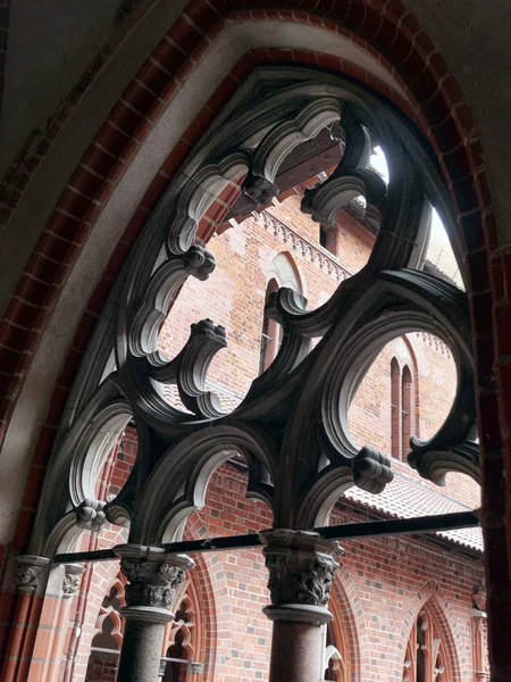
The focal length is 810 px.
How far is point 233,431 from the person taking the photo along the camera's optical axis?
3.43 metres

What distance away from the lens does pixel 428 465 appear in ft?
8.70

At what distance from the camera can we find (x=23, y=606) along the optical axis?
3.77 metres

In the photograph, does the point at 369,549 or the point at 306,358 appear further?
the point at 369,549

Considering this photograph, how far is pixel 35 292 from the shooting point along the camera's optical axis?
412cm

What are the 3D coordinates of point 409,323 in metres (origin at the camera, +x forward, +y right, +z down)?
(3.05, 0.58, -0.07)

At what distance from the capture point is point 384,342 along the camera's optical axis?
3.19 metres

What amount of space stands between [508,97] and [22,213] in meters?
2.72

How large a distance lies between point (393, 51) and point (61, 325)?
217cm

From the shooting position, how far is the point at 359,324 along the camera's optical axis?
3.20 m

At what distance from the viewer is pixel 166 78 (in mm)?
4105

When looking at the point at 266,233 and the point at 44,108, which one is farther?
the point at 266,233

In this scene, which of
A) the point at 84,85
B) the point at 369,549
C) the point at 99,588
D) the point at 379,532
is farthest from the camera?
the point at 369,549

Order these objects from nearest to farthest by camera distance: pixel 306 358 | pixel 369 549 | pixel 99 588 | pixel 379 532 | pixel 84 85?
pixel 379 532
pixel 306 358
pixel 84 85
pixel 99 588
pixel 369 549

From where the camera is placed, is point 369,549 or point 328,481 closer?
point 328,481

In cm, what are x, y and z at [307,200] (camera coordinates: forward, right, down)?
(367, 23, -64)

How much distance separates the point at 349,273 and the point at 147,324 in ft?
29.9

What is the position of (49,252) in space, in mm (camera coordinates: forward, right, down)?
(4148, -1058, -452)

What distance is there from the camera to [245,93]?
4.32 meters

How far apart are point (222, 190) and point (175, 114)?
464 mm

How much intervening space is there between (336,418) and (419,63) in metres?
1.34

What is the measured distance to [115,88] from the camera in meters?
4.16

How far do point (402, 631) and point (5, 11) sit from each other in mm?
8593
